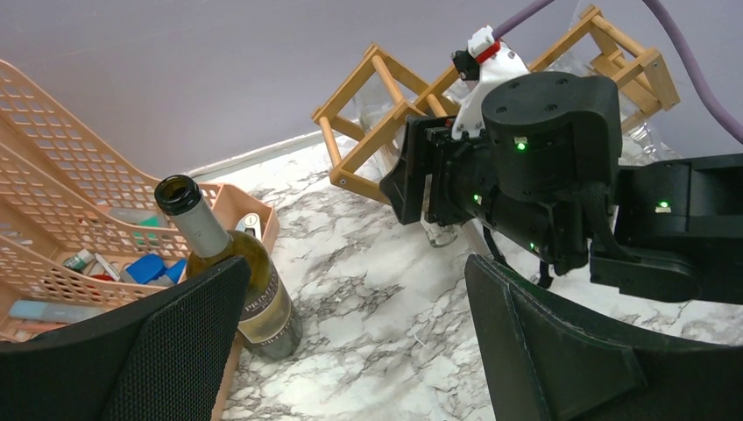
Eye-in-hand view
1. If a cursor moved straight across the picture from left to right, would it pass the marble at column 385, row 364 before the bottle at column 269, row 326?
no
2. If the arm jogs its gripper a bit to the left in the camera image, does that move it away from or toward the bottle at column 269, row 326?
toward
